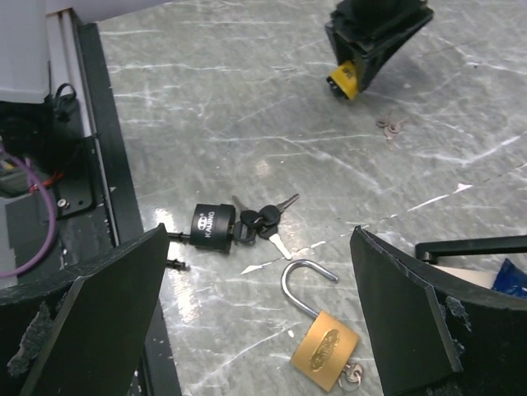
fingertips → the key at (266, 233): 0.26 m
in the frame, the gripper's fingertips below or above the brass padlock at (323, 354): above
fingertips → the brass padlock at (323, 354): 0.25 m
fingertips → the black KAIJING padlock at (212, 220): 0.25 m
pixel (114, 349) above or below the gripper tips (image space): below
